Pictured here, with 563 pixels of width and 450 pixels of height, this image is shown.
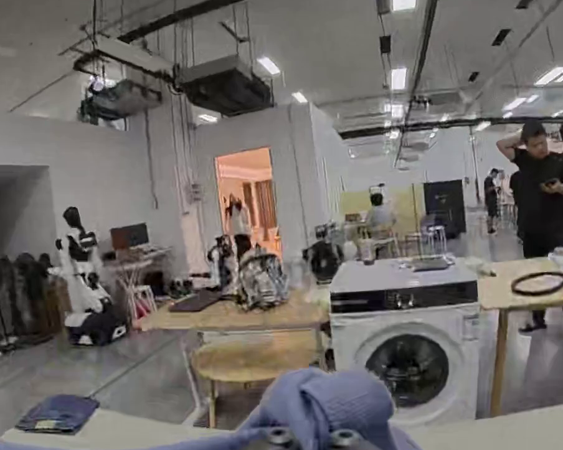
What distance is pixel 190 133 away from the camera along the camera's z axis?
21.910 feet

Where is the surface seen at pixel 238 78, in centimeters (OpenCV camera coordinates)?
(-68.9, -227.9, 520.4)

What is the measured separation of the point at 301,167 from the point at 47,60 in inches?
237.78

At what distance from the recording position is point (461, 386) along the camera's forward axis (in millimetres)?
1205

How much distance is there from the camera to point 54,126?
464.9 centimetres

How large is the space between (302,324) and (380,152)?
8045mm

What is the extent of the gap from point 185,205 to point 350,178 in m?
4.004

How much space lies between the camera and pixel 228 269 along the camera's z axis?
12.302ft

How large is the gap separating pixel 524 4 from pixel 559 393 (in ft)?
26.201

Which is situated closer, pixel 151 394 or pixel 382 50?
pixel 151 394

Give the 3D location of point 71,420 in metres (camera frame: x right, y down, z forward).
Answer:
(-0.724, 0.630, 0.935)

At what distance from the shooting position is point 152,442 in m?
0.883

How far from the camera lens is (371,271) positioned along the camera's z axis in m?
1.582

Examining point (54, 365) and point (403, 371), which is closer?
point (403, 371)

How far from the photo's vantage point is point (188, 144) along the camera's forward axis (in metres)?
6.596

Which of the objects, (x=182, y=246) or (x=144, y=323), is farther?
(x=182, y=246)

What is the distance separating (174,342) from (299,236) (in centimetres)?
347.3

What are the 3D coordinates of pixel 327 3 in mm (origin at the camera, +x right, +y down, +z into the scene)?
(839, -4537, 6320)

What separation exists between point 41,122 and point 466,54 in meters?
9.532

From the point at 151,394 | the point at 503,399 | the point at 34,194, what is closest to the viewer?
the point at 503,399

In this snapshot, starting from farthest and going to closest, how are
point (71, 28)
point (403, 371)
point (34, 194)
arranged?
point (71, 28) → point (34, 194) → point (403, 371)

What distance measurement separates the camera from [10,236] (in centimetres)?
477.5

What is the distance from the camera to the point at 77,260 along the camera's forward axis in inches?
140.97
